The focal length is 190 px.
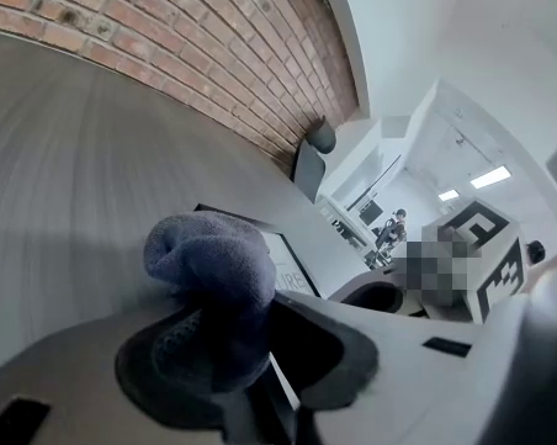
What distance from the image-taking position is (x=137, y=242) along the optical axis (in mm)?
109

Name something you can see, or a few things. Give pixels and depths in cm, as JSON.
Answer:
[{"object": "cloth", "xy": [213, 285], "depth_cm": 8.2}]

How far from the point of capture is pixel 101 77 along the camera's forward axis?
210 mm

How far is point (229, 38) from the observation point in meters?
0.41

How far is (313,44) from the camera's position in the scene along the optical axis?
1.998 ft

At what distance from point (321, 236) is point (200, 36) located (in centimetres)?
66.8

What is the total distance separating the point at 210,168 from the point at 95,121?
0.613ft

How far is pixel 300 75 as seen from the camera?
0.71 m

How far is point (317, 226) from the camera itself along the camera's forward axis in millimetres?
530

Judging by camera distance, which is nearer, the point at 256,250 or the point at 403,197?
the point at 256,250

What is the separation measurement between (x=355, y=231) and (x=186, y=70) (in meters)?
1.35

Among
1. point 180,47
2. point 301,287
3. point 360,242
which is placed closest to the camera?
point 301,287

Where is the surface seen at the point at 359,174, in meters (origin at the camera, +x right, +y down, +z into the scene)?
(1.001, -0.566, 2.213)

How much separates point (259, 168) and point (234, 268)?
50.2cm

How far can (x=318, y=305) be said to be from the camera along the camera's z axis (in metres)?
0.08

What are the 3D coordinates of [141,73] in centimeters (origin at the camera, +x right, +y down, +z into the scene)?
(-36.6, -41.5, 32.8)

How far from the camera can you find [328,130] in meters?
1.04

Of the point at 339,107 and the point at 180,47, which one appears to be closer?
the point at 180,47
